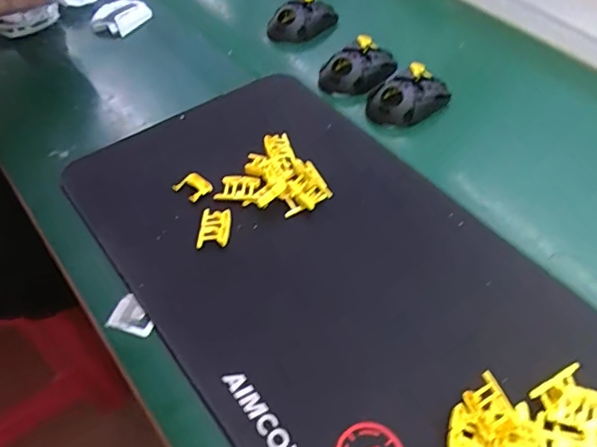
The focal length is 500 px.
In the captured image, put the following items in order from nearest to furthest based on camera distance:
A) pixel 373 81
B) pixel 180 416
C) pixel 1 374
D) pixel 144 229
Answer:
pixel 180 416
pixel 144 229
pixel 373 81
pixel 1 374

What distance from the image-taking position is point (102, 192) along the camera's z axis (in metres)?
0.500

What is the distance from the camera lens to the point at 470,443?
0.354m

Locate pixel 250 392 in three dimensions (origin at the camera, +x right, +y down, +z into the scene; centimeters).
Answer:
(-3.6, 12.5, 37.7)

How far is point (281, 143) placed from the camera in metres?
0.544

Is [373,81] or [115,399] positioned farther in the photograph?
[115,399]

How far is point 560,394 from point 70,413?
863 millimetres

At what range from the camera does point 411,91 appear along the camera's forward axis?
0.593 meters

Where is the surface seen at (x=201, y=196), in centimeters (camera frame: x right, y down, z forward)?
(-9.6, -2.7, 49.6)

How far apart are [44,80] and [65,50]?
4.9 centimetres

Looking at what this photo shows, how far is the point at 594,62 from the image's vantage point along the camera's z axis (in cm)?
73.1

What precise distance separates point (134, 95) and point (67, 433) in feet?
2.073

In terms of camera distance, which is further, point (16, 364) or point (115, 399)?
point (16, 364)

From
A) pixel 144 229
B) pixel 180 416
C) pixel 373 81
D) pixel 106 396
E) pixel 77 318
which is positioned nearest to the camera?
pixel 180 416

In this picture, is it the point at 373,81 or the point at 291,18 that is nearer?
the point at 373,81

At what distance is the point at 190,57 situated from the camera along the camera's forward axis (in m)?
0.835

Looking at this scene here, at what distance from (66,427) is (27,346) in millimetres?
267

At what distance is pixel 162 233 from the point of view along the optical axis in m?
0.466

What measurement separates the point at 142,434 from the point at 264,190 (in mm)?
720

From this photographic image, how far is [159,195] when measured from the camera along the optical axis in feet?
1.612

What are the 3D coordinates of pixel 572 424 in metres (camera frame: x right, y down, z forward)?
(0.193, 0.141, 0.362)

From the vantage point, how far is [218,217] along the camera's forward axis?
0.471m

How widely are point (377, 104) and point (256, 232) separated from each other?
0.766 ft
